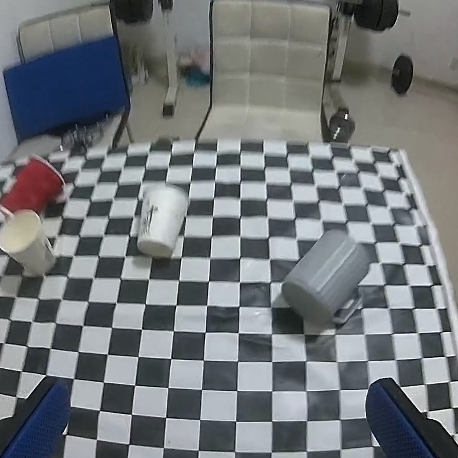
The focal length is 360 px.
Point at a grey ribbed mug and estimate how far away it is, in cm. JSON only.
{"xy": [325, 274], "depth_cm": 42.3}
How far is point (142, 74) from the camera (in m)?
2.06
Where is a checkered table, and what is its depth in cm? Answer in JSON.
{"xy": [197, 406], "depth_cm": 42.3}
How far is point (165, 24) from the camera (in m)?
1.62
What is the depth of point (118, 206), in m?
0.58
